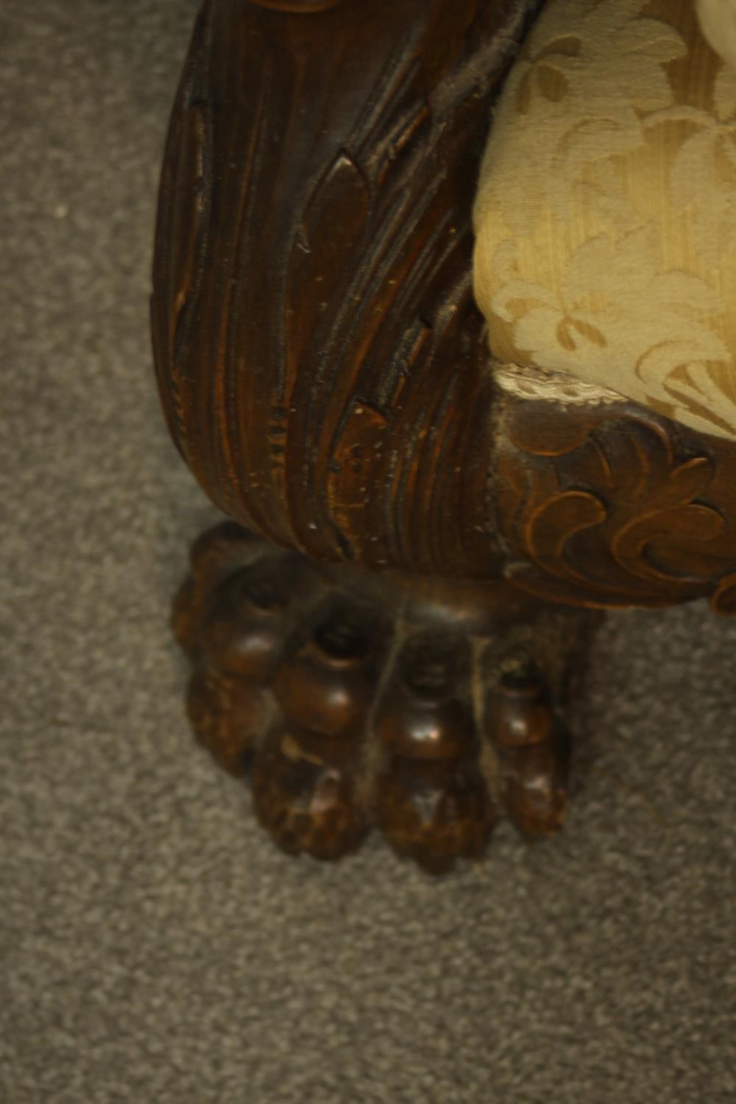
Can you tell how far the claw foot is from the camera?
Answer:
60 cm
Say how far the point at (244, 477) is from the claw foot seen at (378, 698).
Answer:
11 cm
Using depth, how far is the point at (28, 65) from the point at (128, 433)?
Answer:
16 cm
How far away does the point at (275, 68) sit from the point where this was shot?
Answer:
46 cm
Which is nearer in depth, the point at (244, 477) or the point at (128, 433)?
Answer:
The point at (244, 477)
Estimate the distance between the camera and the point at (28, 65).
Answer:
75 cm
